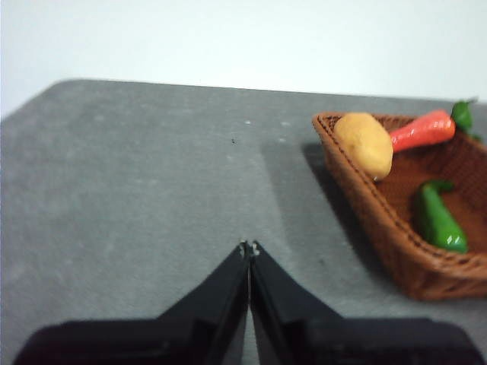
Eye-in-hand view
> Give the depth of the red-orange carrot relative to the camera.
Close to 17.3 inches.
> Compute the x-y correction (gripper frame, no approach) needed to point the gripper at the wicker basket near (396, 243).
Move the gripper 4.1 inches to the right and 2.2 inches down.
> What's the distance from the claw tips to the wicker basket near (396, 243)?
approx 6.2 inches
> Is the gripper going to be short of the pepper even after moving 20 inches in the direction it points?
no
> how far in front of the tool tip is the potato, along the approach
Something like 10.1 inches.
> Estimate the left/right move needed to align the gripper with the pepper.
Best guess: 6.7 inches to the right.
